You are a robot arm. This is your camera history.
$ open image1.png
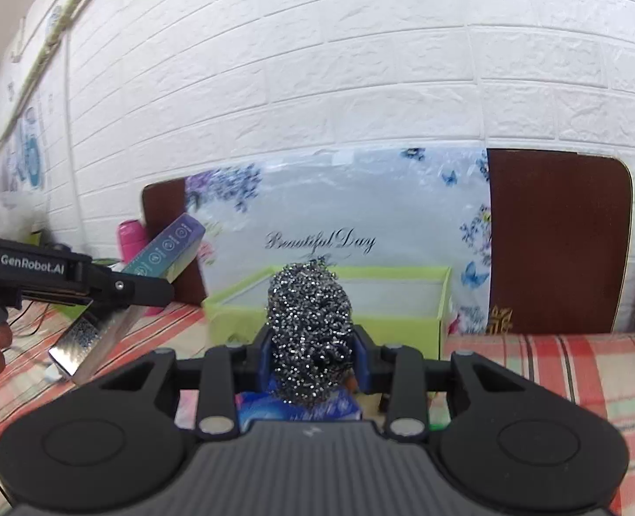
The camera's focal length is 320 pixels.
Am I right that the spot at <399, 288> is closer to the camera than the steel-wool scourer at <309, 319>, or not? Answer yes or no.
no

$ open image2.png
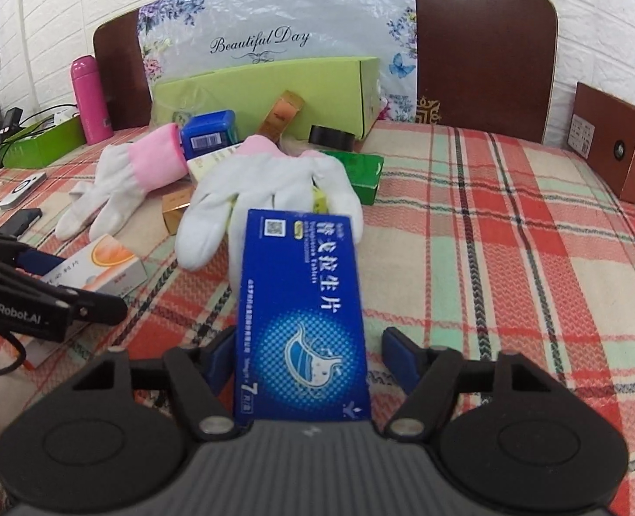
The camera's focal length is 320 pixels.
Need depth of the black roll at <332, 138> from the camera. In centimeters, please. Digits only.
30

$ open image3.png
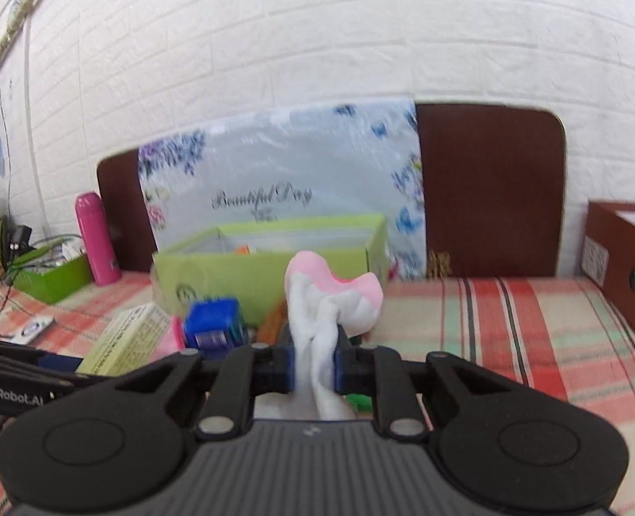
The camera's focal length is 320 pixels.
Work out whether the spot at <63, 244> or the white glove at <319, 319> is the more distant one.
spot at <63, 244>

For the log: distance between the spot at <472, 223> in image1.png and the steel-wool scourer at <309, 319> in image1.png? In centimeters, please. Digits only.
32

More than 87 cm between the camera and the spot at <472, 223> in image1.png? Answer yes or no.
no

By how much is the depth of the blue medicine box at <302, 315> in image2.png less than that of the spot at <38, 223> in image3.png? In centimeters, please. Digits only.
64

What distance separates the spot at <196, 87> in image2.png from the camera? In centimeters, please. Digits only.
33

